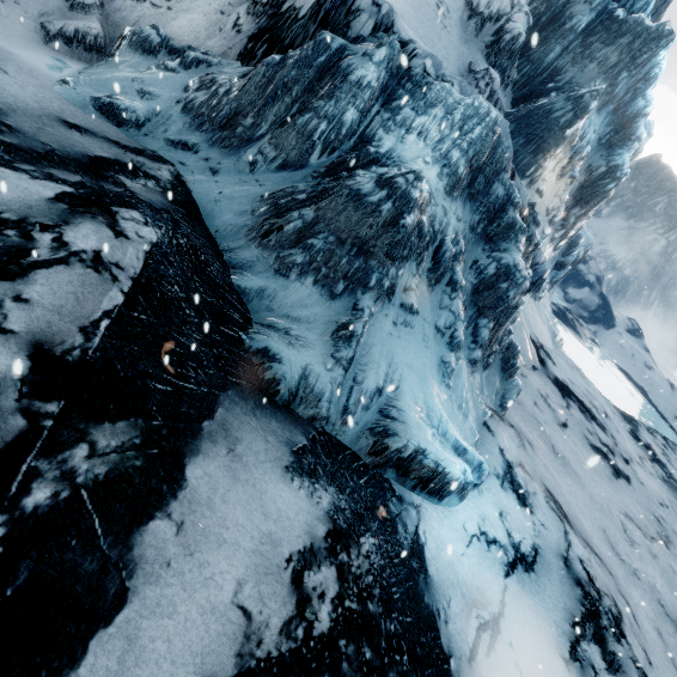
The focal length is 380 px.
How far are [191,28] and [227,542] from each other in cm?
1136

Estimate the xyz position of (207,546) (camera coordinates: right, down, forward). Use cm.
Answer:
(-124, 197, 373)

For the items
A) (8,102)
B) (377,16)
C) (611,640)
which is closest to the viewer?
(8,102)

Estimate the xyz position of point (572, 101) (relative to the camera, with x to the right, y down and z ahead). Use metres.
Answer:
(11.45, -11.62, 18.13)

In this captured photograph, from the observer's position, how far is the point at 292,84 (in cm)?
816

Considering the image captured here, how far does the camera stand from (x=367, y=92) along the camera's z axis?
8232 mm

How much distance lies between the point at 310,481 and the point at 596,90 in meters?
22.9

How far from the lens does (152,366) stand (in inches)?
164

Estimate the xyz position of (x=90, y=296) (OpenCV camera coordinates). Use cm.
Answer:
(-252, -44, 394)

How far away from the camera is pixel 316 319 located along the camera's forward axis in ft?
22.6

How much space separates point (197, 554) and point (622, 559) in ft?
39.2

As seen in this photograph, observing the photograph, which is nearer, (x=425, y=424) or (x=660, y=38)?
(x=425, y=424)

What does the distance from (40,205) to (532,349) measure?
57.9 feet

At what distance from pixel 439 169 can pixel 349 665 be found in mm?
8980

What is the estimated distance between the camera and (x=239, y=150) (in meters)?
8.24

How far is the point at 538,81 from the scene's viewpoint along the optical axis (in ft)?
65.8

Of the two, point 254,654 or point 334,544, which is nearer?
point 254,654

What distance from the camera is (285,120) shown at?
27.3 ft

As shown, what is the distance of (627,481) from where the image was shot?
15.1 m

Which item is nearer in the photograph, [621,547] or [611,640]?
[611,640]

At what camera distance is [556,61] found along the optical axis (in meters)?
19.8

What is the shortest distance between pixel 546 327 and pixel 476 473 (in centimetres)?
1706

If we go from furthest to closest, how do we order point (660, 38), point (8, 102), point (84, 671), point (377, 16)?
point (660, 38) > point (377, 16) > point (8, 102) > point (84, 671)
